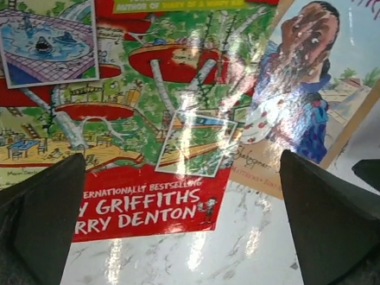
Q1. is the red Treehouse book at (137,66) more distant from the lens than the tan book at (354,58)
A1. no

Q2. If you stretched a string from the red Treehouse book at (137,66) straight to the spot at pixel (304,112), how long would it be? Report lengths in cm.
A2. 13.3 cm

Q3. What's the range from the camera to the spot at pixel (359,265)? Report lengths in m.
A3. 0.084 m

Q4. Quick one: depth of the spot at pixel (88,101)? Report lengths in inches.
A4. 6.2 in

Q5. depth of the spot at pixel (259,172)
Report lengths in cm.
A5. 24.9 cm

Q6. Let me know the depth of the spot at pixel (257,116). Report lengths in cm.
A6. 22.5 cm

